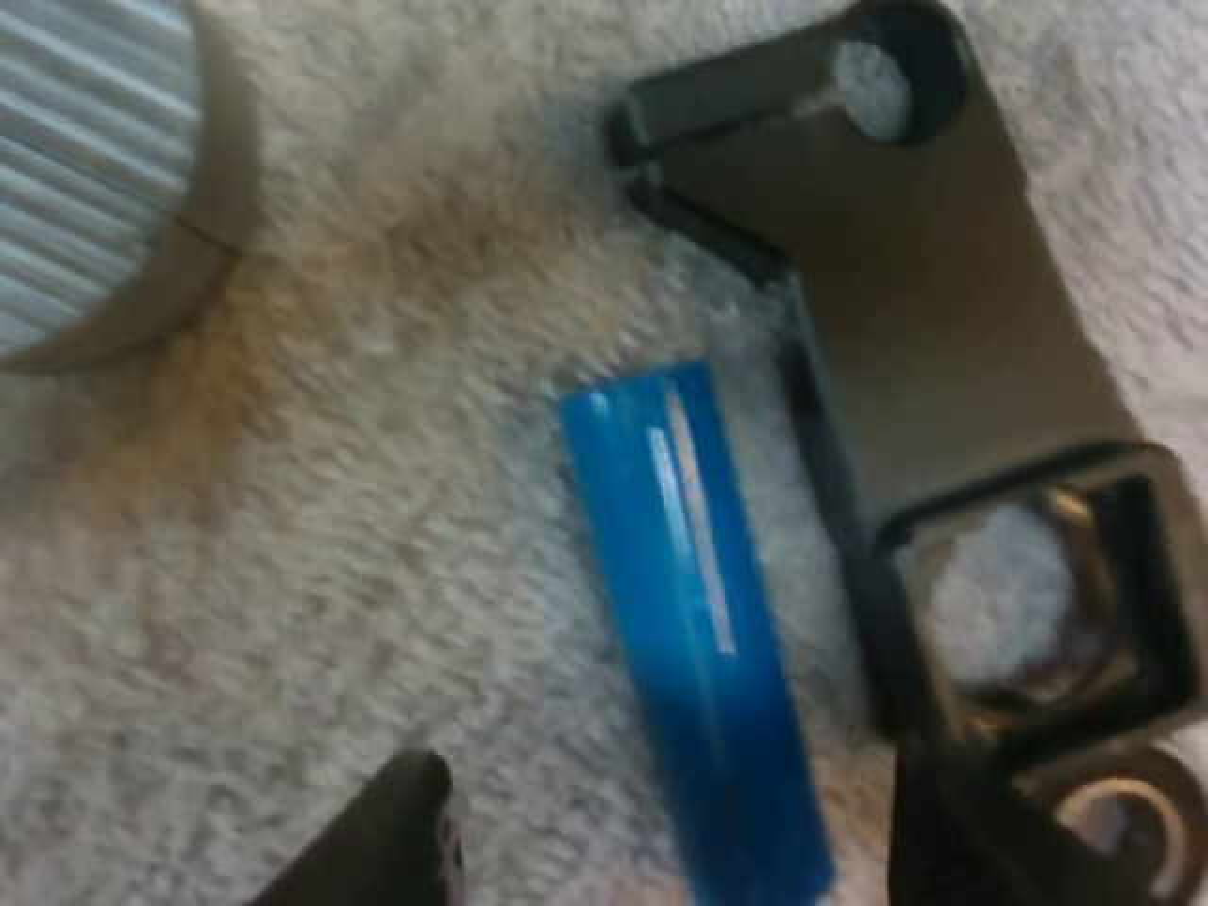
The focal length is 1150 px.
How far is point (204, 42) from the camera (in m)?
0.105
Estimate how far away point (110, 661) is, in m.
0.129
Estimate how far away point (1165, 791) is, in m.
0.139
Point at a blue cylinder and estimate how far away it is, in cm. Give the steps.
Position in the image: (648, 438)
Endpoints: (629, 665), (773, 626)
Span in pixels = sqrt((773 - 629)^2 + (665 - 626)^2) = 149 px
Physical span: about 1.7 cm
Depth = focal length * physical span / span in pixels = 1150 * 1.7 / 149 = 13.1 cm
